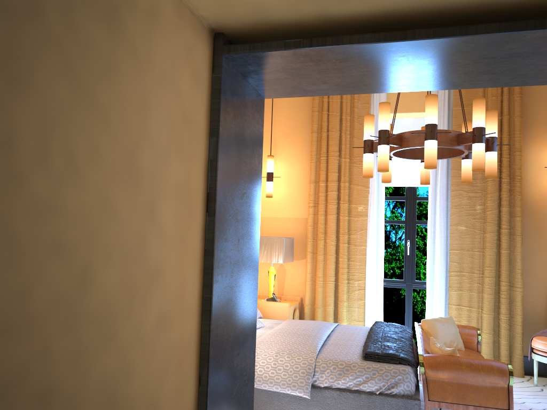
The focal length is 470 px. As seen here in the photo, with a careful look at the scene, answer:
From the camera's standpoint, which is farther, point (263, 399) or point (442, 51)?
point (263, 399)

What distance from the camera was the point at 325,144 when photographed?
5.83 m

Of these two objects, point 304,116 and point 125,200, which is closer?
point 125,200

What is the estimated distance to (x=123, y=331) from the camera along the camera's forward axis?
130cm

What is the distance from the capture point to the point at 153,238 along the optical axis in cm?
144

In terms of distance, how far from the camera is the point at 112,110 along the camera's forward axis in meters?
1.23

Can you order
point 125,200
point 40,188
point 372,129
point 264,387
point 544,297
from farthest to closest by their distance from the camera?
point 544,297 → point 372,129 → point 264,387 → point 125,200 → point 40,188

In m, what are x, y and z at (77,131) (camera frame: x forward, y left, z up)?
(1.10, 0.46, 0.20)

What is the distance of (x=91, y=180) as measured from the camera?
1.15 metres

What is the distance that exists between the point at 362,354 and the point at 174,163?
97.9 inches

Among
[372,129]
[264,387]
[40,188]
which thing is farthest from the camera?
[372,129]

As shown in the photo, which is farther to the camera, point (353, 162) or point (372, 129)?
point (353, 162)

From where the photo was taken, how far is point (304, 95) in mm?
2327

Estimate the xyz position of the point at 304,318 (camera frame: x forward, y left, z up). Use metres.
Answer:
(5.77, -0.38, -1.26)

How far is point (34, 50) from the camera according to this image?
0.97 metres

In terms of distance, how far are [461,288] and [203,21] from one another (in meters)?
4.62

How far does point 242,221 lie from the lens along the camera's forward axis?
2.10 metres

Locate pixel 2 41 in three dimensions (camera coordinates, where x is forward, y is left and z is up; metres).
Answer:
(0.89, 0.51, 0.33)

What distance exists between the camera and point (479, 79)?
6.62 feet

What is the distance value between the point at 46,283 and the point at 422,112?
5.44m

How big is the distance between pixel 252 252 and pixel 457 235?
384 centimetres

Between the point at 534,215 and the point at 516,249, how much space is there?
0.48 metres

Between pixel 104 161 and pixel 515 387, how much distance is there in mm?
4900
